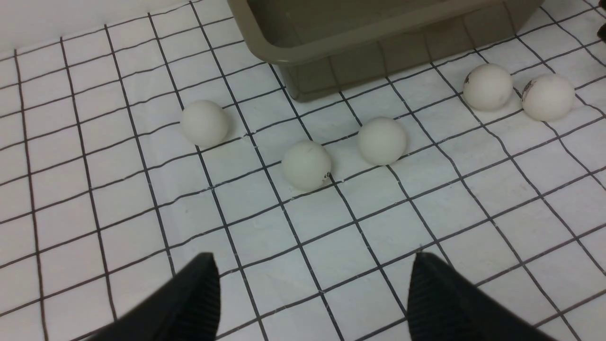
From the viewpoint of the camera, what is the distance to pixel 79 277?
1.074 ft

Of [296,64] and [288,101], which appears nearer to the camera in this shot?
[296,64]

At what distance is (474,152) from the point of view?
1.207 ft

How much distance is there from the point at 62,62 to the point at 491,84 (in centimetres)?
42.1

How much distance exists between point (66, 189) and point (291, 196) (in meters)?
0.19

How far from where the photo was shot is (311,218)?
1.127ft

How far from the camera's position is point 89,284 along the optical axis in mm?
324

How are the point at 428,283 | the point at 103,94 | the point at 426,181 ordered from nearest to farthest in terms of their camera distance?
the point at 428,283
the point at 426,181
the point at 103,94

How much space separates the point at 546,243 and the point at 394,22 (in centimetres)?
20.3

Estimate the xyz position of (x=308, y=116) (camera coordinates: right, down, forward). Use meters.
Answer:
(0.003, -0.055, 0.397)

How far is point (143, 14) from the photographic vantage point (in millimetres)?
479

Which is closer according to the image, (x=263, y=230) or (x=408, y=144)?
(x=263, y=230)

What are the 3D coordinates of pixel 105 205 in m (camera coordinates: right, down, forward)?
(-0.166, 0.025, 0.358)

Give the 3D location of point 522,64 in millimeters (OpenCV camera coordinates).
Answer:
(211, -108, 416)

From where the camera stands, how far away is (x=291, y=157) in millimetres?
337

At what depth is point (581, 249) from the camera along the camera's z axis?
32.1 cm

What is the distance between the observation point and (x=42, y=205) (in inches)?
14.22

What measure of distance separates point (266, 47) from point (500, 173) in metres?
0.22

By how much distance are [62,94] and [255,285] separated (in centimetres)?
28.1

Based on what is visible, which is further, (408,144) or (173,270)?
(408,144)

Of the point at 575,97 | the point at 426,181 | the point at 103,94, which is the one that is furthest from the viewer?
the point at 103,94

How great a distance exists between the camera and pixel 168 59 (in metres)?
0.44

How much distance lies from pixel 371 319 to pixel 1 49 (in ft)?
1.52
